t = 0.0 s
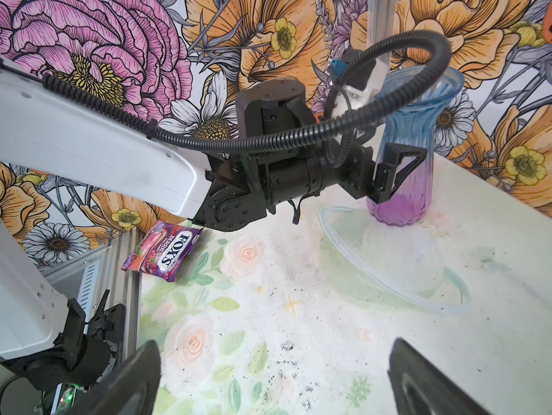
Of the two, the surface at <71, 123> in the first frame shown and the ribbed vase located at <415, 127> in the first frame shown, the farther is the ribbed vase located at <415, 127> in the first frame shown.
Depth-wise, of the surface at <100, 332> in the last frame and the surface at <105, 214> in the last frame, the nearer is the surface at <100, 332> in the last frame.
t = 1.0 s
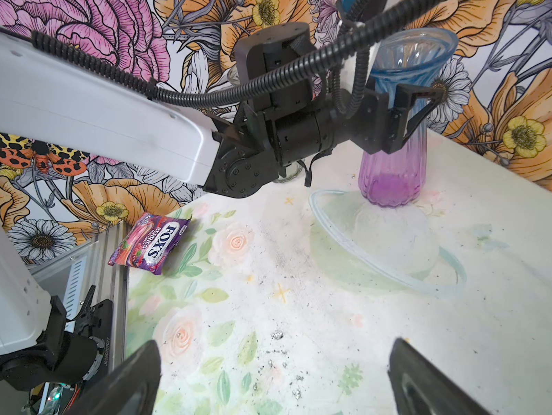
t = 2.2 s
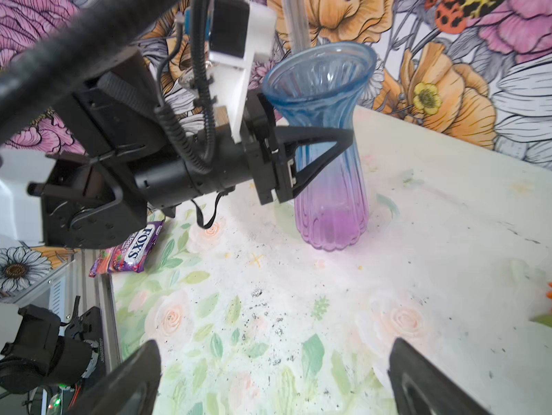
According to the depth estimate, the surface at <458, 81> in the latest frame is 42 cm from the camera.
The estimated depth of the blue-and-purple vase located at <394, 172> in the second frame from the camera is 36 cm.
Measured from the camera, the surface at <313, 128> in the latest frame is 21 cm away.
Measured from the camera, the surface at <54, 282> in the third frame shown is 56 cm away.
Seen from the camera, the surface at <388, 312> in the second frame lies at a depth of 31 cm.
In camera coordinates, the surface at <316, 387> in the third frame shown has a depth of 28 cm.
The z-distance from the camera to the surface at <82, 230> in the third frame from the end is 57 cm.
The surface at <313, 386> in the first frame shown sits 30 cm from the camera.
